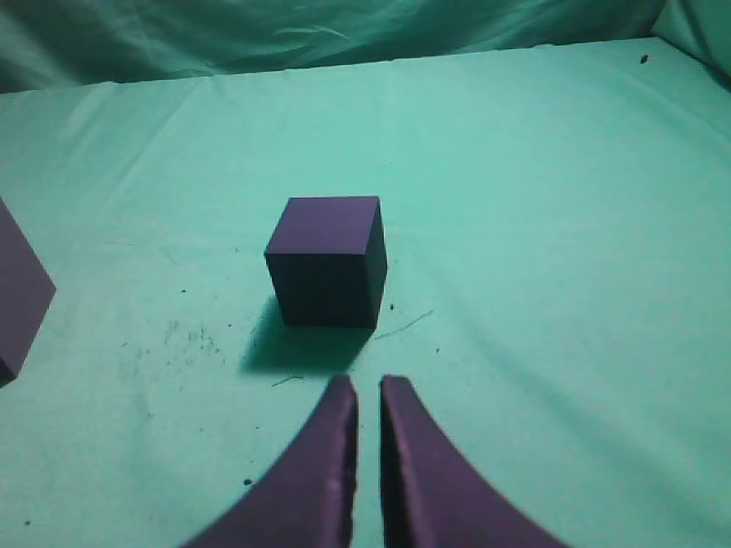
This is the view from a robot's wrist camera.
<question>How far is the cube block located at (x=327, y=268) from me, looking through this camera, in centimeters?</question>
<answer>29.8 centimeters</answer>
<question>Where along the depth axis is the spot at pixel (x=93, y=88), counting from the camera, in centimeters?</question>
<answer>73.0 centimeters</answer>
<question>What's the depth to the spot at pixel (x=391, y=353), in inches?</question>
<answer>11.9 inches</answer>
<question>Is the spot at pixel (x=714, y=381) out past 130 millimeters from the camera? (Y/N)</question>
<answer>Y</answer>
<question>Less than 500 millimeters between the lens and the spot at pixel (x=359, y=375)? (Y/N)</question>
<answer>Y</answer>
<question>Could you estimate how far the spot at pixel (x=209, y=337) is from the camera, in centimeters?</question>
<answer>32.9 centimeters</answer>
